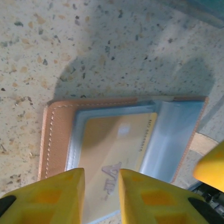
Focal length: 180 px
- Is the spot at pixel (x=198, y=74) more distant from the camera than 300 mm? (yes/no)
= no
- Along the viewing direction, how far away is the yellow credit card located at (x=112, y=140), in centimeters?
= 11
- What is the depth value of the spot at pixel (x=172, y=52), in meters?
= 0.13
